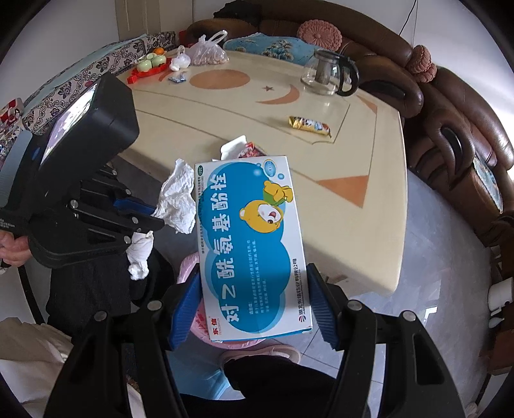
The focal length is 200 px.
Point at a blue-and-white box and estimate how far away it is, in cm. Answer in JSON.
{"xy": [252, 260], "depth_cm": 10.4}
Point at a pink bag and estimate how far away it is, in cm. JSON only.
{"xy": [199, 327], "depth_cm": 40.6}
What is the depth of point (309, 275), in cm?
10.2
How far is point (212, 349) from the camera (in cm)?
57.3
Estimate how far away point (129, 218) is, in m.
0.16
